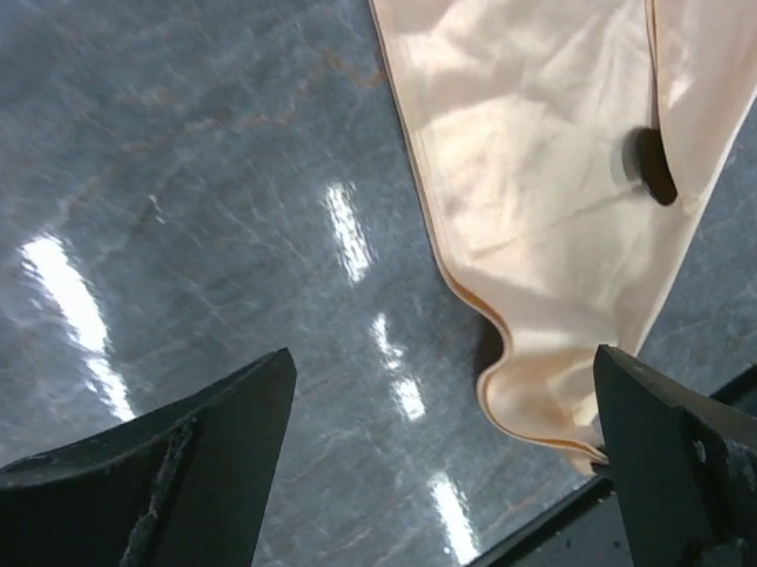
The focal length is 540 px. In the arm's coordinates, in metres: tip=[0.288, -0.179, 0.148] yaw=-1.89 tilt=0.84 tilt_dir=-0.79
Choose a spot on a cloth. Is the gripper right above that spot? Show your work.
Cloth: at (530, 68)
Spot straight below the gripper: (321, 294)
Gap right in the picture ≈ 0.121 m
Gap up in the picture ≈ 0.120 m
Picture right, in the arm's axes = (cos(yaw), sin(yaw)) = (cos(-1.89), sin(-1.89)) = (-0.314, -0.949)
Picture up, in the arm's axes = (-sin(yaw), cos(yaw)) = (0.949, -0.314)
Move = gap right · picture right + gap up · picture up = 0.121 · (-0.314, -0.949) + 0.120 · (0.949, -0.314) = (0.076, -0.153) m
Target = tip + move = (0.288, -0.179) + (0.076, -0.153) = (0.364, -0.332) m
Length of the move = √(0.076² + (-0.153)²) = 0.171 m
Lined up (within 0.02 m)? 0.171 ≥ 0.02, so no
